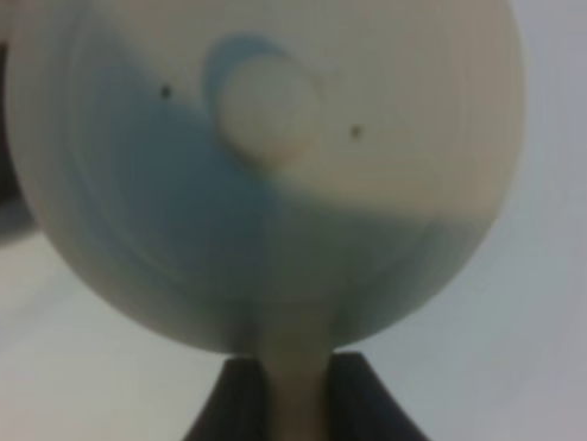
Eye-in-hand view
[request] How far away does the spot at [521, 278] sit from the point where this was shot?
[reply] 35.9 cm
[request] What's the depth of the spot at [176, 436] in this frame?
[reply] 38.3 cm
[request] Quick one: the spot at [266, 398] nearer the lens than the spot at [518, 315]? Yes or no?
[reply] Yes
[request] How far is the spot at [169, 403] from where the picture was taken?
[reply] 35.8 cm
